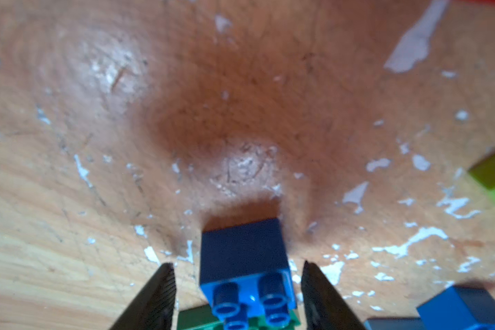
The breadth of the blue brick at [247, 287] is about 0.031 meters.
